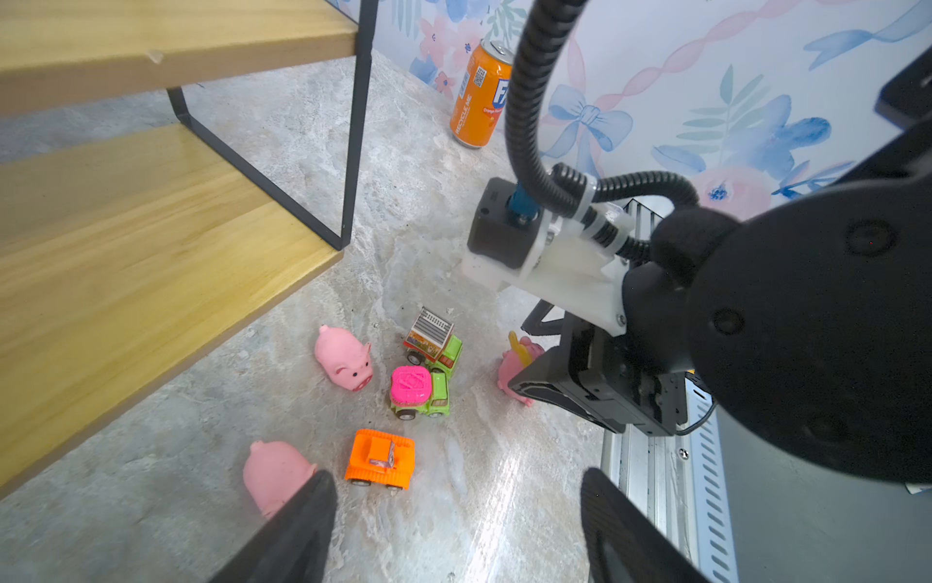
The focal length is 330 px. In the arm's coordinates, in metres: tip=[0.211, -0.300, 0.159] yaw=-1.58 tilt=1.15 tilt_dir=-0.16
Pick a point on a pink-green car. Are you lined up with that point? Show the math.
Pink-green car: pixel (419, 391)
Where the gripper would land if lowered straight down: (379, 531)
Gap right in the image ≈ 0.012 m
Gap up in the image ≈ 0.074 m
Image right, in the arm's axes = (cos(yaw), sin(yaw)) = (cos(-1.58), sin(-1.58)) = (-0.009, -1.000)
Image up, in the arm's axes = (-sin(yaw), cos(yaw)) = (1.000, -0.009)
Move = gap right · image right + gap up · image up = 0.012 · (-0.009, -1.000) + 0.074 · (1.000, -0.009) = (0.074, -0.013) m
Goal = tip + move = (0.211, -0.300) + (0.074, -0.013) = (0.285, -0.313) m
Distance to move = √(0.074² + (-0.013)²) = 0.075 m
Lined up (within 0.02 m)? 0.075 ≥ 0.02, so no
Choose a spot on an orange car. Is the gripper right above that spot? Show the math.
Orange car: pixel (380, 459)
Where the gripper would land if lowered straight down: (379, 531)
Gap right in the image ≈ -0.009 m
Gap up in the image ≈ 0.032 m
Image right, in the arm's axes = (cos(yaw), sin(yaw)) = (cos(-1.58), sin(-1.58)) = (-0.009, -1.000)
Image up, in the arm's axes = (-sin(yaw), cos(yaw)) = (1.000, -0.009)
Move = gap right · image right + gap up · image up = -0.009 · (-0.009, -1.000) + 0.032 · (1.000, -0.009) = (0.032, 0.009) m
Goal = tip + move = (0.211, -0.300) + (0.032, 0.009) = (0.243, -0.291) m
Distance to move = √(0.032² + 0.009²) = 0.033 m
Lined up (within 0.02 m)? 0.033 ≥ 0.02, so no
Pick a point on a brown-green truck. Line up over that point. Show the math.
Brown-green truck: pixel (433, 340)
Where the gripper would land if lowered straight down: (379, 531)
Gap right in the image ≈ 0.020 m
Gap up in the image ≈ 0.113 m
Image right, in the arm's axes = (cos(yaw), sin(yaw)) = (cos(-1.58), sin(-1.58)) = (-0.009, -1.000)
Image up, in the arm's axes = (-sin(yaw), cos(yaw)) = (1.000, -0.009)
Move = gap right · image right + gap up · image up = 0.020 · (-0.009, -1.000) + 0.113 · (1.000, -0.009) = (0.113, -0.021) m
Goal = tip + move = (0.211, -0.300) + (0.113, -0.021) = (0.324, -0.321) m
Distance to move = √(0.113² + (-0.021)²) = 0.115 m
Lined up to begin with (within 0.02 m)? 0.115 ≥ 0.02, so no
